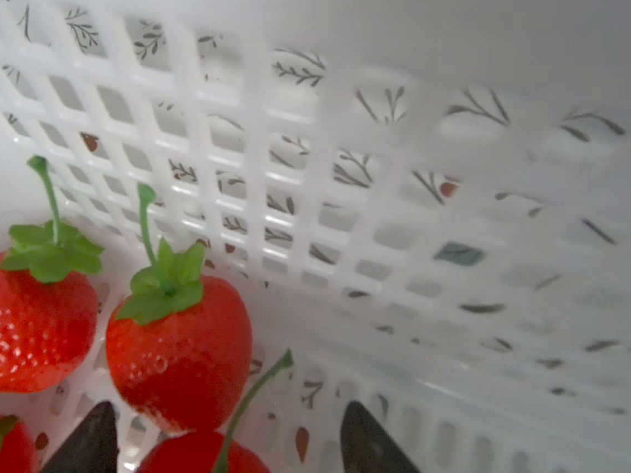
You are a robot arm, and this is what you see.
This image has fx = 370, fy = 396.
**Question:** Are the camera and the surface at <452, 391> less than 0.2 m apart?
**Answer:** yes

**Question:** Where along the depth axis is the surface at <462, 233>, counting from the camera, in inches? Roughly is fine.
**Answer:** about 3 in

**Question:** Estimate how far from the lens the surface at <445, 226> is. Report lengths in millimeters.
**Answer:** about 73 mm

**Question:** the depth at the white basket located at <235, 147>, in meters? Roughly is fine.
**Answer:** about 0.07 m

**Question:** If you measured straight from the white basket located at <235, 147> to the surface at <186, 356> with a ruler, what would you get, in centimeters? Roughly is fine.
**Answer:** about 5 cm

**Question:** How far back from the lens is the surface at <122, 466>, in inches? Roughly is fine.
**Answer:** about 3 in

